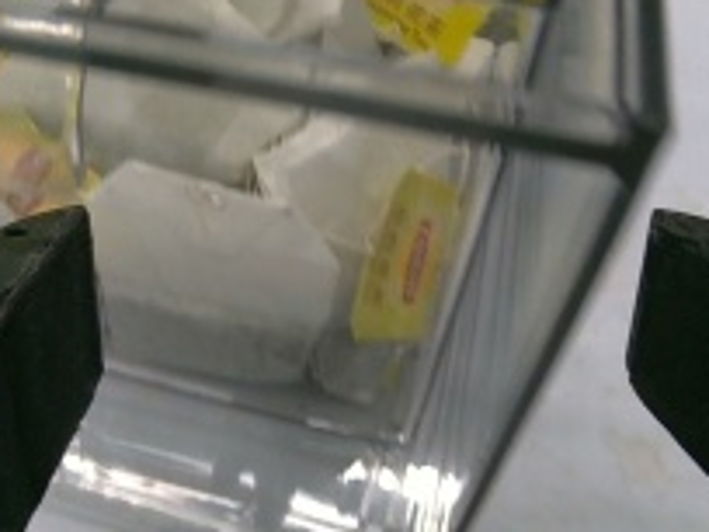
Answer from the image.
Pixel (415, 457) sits 6 in from the camera.
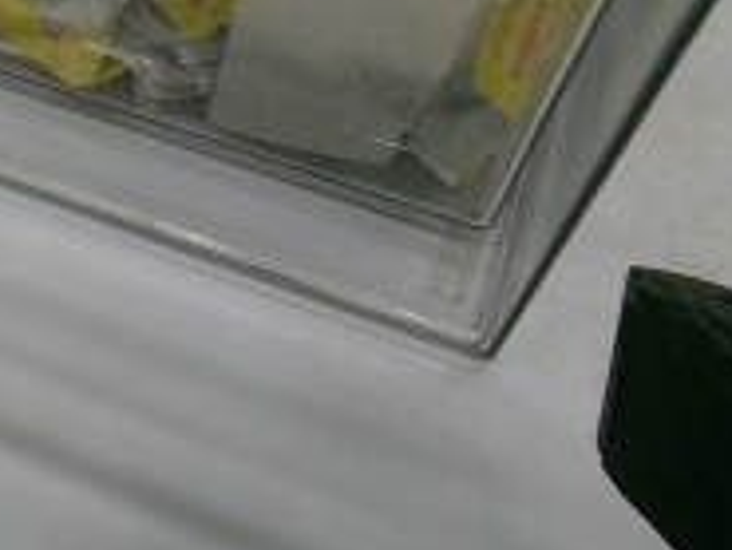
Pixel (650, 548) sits 6 in from the camera.
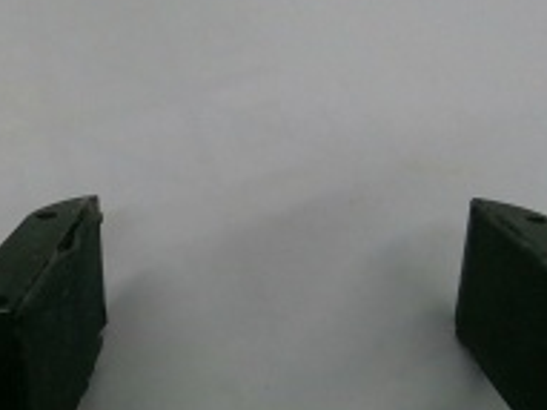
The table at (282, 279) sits 5 in from the camera.
